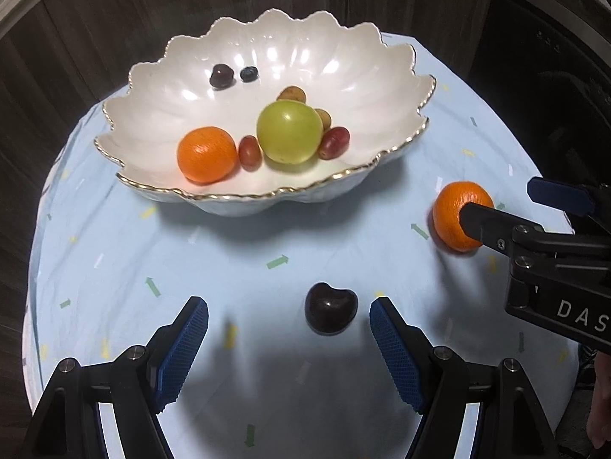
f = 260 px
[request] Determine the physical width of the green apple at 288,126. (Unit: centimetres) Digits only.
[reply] 4.6
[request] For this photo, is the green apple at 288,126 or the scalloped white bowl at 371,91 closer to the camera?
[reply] green apple
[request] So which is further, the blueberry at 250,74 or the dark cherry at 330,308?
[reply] blueberry
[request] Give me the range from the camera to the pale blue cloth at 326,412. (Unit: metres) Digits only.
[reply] 0.124
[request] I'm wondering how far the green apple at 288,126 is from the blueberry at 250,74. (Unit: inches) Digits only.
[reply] 5.8
